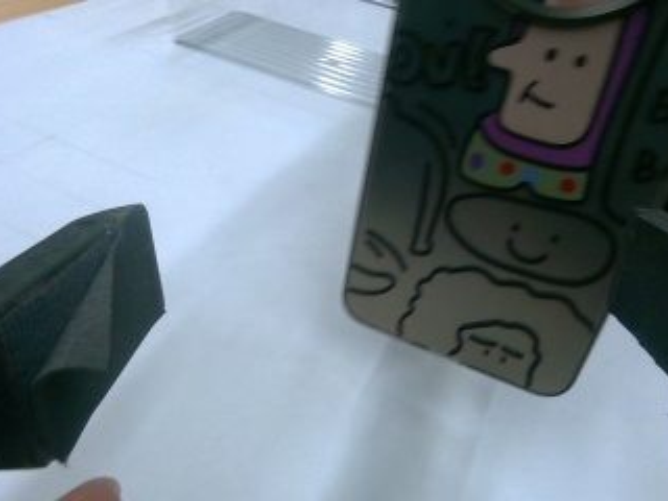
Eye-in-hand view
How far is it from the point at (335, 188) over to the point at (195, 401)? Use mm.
approx 141 mm
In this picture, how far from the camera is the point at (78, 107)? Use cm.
About 29.6 cm.
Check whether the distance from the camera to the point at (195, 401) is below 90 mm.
nope
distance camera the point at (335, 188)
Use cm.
Estimated at 26.2 cm.
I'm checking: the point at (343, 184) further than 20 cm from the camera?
yep
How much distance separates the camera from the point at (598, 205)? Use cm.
Maybe 11.6 cm.
